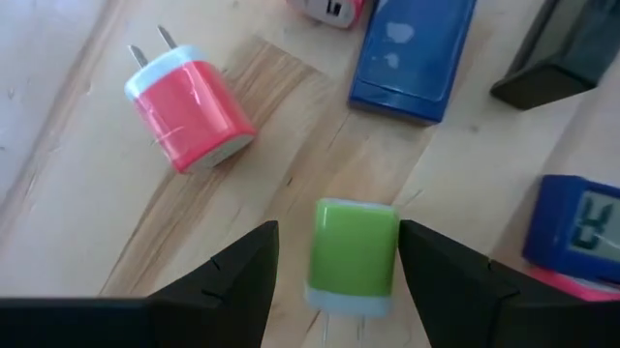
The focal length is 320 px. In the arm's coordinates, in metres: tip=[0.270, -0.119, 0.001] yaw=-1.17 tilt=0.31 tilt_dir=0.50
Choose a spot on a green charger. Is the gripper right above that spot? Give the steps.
Green charger: at (354, 253)
Spot straight below the gripper: (341, 231)
Offset right in the image ≈ 0.003 m
Offset up in the image ≈ -0.003 m
Image right, in the arm's axes = (cos(yaw), sin(yaw)) = (cos(-1.17), sin(-1.17)) = (0.390, -0.921)
Image up, in the arm's axes = (-sin(yaw), cos(yaw)) = (0.921, 0.390)
Move = offset right × image right + offset up × image up = 0.003 × (0.390, -0.921) + (-0.003) × (0.921, 0.390) = (-0.002, -0.004) m
Goal = tip + move = (0.270, -0.119) + (-0.002, -0.004) = (0.268, -0.123) m
Distance to move = √((-0.002)² + (-0.004)²) = 0.004 m
Lined up (within 0.02 m)? 0.004 < 0.02, so yes
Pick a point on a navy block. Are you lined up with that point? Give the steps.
Navy block: at (418, 52)
Spot straight below the gripper: (341, 231)
Offset right in the image ≈ 0.026 m
Offset up in the image ≈ 0.061 m
Image right, in the arm's axes = (cos(yaw), sin(yaw)) = (cos(-1.17), sin(-1.17)) = (0.390, -0.921)
Image up, in the arm's axes = (-sin(yaw), cos(yaw)) = (0.921, 0.390)
Move = offset right × image right + offset up × image up = 0.026 × (0.390, -0.921) + 0.061 × (0.921, 0.390) = (0.066, 0.000) m
Goal = tip + move = (0.270, -0.119) + (0.066, 0.000) = (0.336, -0.119) m
Distance to move = √(0.066² + 0.000²) = 0.066 m
Lined up (within 0.02 m)? 0.066 ≥ 0.02, so no
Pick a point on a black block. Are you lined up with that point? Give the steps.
Black block: at (557, 52)
Spot straight below the gripper: (341, 231)
Offset right in the image ≈ 0.063 m
Offset up in the image ≈ 0.057 m
Image right, in the arm's axes = (cos(yaw), sin(yaw)) = (cos(-1.17), sin(-1.17)) = (0.390, -0.921)
Image up, in the arm's axes = (-sin(yaw), cos(yaw)) = (0.921, 0.390)
Move = offset right × image right + offset up × image up = 0.063 × (0.390, -0.921) + 0.057 × (0.921, 0.390) = (0.077, -0.036) m
Goal = tip + move = (0.270, -0.119) + (0.077, -0.036) = (0.347, -0.155) m
Distance to move = √(0.077² + (-0.036)²) = 0.085 m
Lined up (within 0.02 m)? 0.085 ≥ 0.02, so no
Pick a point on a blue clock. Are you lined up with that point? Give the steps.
Blue clock: at (580, 224)
Spot straight below the gripper: (341, 231)
Offset right in the image ≈ 0.084 m
Offset up in the image ≈ 0.003 m
Image right, in the arm's axes = (cos(yaw), sin(yaw)) = (cos(-1.17), sin(-1.17)) = (0.390, -0.921)
Image up, in the arm's axes = (-sin(yaw), cos(yaw)) = (0.921, 0.390)
Move = offset right × image right + offset up × image up = 0.084 × (0.390, -0.921) + 0.003 × (0.921, 0.390) = (0.036, -0.076) m
Goal = tip + move = (0.270, -0.119) + (0.036, -0.076) = (0.306, -0.195) m
Distance to move = √(0.036² + (-0.076)²) = 0.084 m
Lined up (within 0.02 m)? 0.084 ≥ 0.02, so no
